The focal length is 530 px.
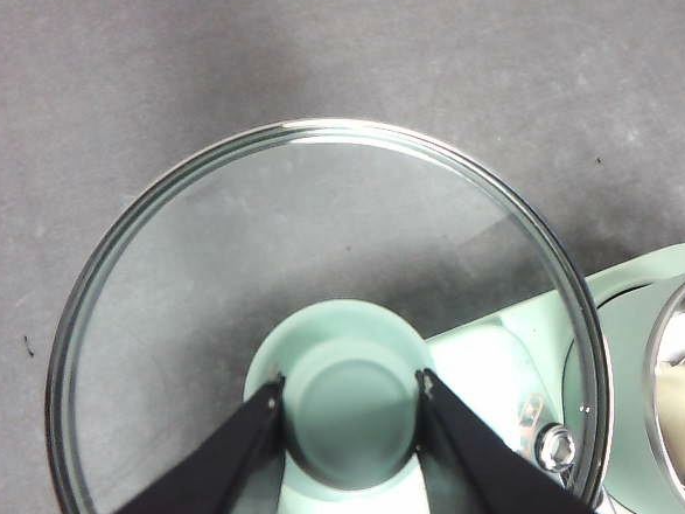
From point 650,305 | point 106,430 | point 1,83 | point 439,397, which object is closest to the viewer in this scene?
point 439,397

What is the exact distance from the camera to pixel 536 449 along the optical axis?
0.244 metres

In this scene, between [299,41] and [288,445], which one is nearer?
[288,445]

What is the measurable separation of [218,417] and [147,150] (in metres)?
0.207

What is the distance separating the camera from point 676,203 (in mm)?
437

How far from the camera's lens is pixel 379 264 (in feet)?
1.332

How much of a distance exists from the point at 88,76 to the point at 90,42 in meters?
0.030

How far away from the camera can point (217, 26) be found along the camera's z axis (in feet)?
1.440

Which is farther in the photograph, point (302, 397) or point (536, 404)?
point (536, 404)

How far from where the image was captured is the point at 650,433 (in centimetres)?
25.2

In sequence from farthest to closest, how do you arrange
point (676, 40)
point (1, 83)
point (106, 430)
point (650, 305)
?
point (676, 40) → point (1, 83) → point (106, 430) → point (650, 305)

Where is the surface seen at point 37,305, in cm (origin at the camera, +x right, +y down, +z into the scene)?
(-21.4, 3.4, 37.8)

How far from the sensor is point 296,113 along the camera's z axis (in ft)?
1.405

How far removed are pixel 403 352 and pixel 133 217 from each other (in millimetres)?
87

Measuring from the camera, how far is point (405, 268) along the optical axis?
40.7 cm

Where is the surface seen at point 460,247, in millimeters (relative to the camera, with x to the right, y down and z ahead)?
(93, -8, 415)

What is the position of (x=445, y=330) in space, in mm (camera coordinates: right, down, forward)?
(78, 55, 399)

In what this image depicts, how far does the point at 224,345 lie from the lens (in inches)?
15.08

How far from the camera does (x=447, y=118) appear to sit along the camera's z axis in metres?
0.439

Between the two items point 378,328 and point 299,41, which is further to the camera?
point 299,41

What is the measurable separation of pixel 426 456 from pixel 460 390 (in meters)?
0.204

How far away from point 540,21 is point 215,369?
400 millimetres

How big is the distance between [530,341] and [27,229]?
359 millimetres
